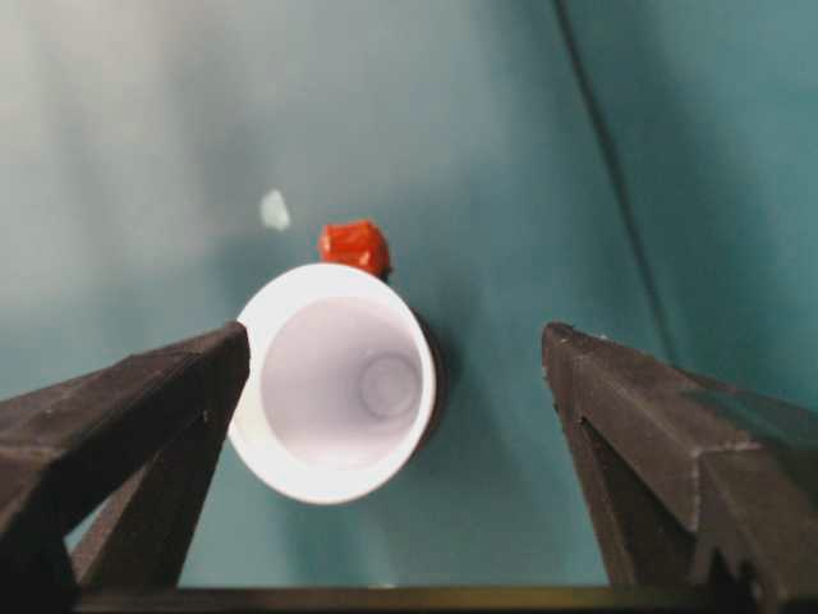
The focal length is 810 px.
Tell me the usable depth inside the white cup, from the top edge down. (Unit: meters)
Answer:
0.082
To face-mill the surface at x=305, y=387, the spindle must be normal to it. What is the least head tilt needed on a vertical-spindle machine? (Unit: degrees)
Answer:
68
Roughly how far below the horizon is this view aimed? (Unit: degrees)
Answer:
83
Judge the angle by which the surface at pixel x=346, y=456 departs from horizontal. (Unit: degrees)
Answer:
73
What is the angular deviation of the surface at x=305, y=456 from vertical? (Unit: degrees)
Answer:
20
